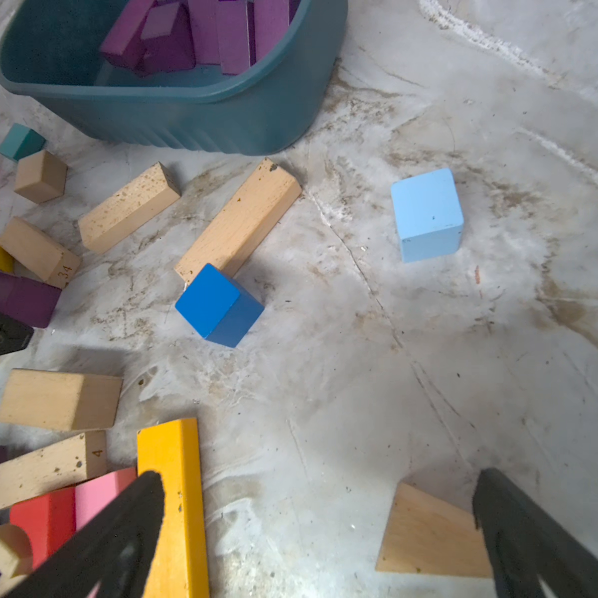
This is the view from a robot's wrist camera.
Input: How far across, left or right, is the wooden wedge near 428,533 from the jaws?
Output: right 1.6 in
Input: from the fingertips, is the dark blue cube near 219,306 under 6 in away
Output: yes
Input: How much distance separates the camera from the wooden wedge near 428,533?
Output: 4.9 in
Input: To point directly at the wooden wedge near 428,533, which way does the arm need to shift in the wrist camera view, upward or downward?
Output: down
